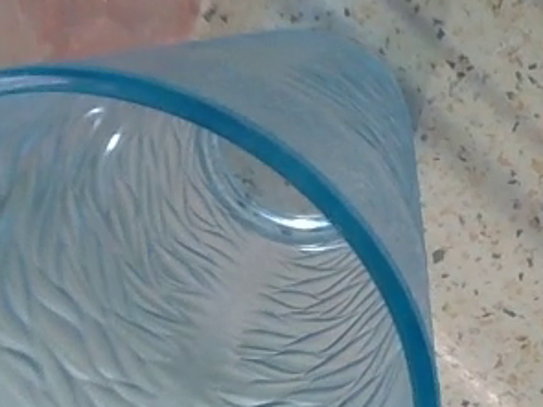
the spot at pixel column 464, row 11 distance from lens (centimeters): 19.6
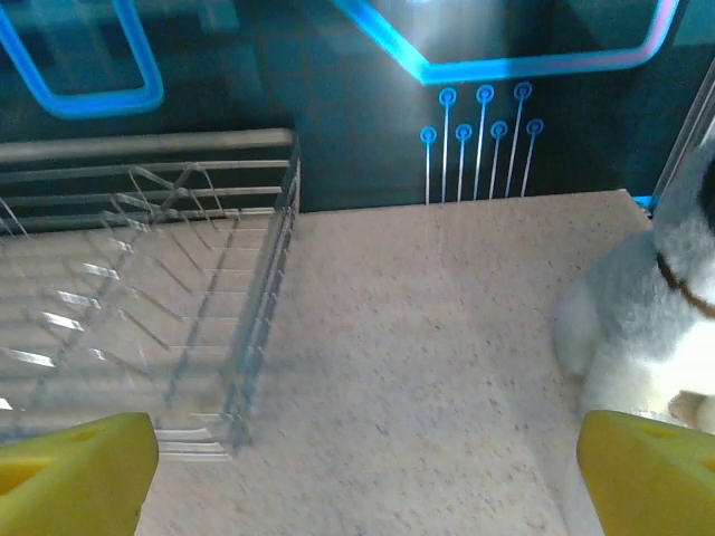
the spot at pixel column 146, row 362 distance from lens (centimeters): 38.4
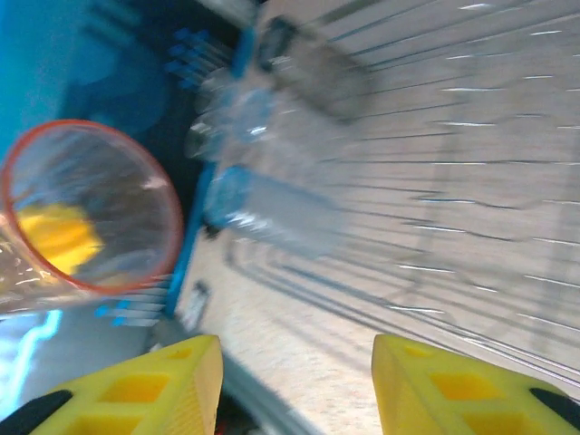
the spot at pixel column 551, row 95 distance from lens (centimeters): 31.3
